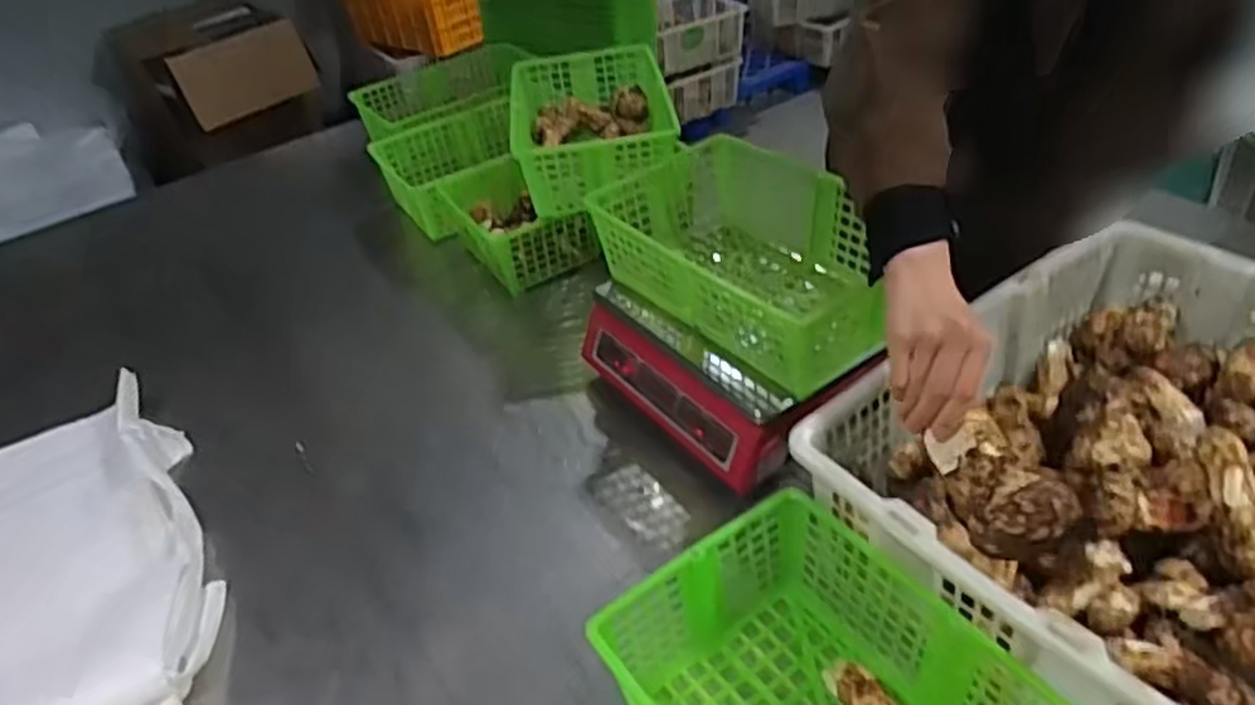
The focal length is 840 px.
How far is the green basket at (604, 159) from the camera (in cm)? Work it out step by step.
Opposite edges: (578, 52), (578, 212)
True size ≈ 23.2 cm
Size in pixels = 212 − 52 = 160 px
Depth = focal length × true size / size in pixels = 840 × 23.2 / 160 = 121.8 cm
